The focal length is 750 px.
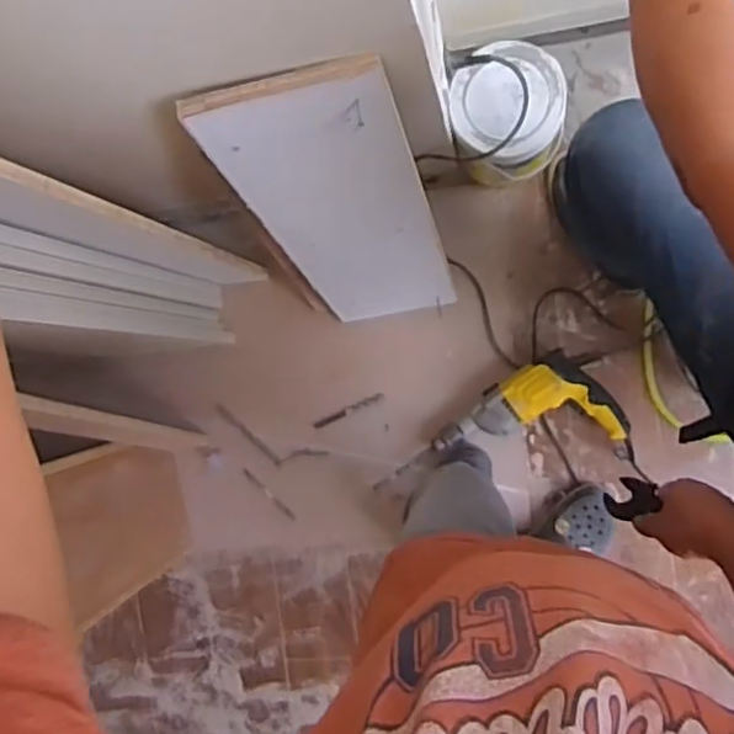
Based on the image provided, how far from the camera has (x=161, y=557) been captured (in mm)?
1402

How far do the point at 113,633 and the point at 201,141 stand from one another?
1172 mm

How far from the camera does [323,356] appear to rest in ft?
4.569

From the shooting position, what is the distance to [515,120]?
1.083 metres

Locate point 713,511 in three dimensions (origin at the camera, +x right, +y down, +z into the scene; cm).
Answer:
(30.2, 12.6, 65.0)

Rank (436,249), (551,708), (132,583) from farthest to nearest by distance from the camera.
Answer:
(132,583) > (436,249) > (551,708)

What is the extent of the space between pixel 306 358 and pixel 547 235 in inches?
19.28

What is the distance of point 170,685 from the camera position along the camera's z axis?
158.8 centimetres

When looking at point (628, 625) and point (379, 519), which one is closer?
point (628, 625)

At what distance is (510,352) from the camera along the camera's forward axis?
132.8 centimetres

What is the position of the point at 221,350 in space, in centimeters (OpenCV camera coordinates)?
(-28.0, -3.2, 142.9)

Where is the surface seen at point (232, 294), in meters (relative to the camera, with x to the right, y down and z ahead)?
(-0.255, -0.136, 1.407)

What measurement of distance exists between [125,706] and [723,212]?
1571mm

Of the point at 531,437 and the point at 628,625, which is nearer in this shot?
the point at 628,625

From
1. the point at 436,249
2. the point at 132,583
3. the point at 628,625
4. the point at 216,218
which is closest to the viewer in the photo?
the point at 628,625

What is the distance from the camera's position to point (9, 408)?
169mm

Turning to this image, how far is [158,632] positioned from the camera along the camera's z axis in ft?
5.172

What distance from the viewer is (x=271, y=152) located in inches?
32.95

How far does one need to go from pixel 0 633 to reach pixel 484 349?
1226 mm

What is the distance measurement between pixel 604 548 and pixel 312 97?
36.67 inches

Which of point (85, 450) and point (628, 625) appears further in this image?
point (85, 450)

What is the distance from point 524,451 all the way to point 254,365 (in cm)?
52.9

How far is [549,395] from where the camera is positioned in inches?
49.55
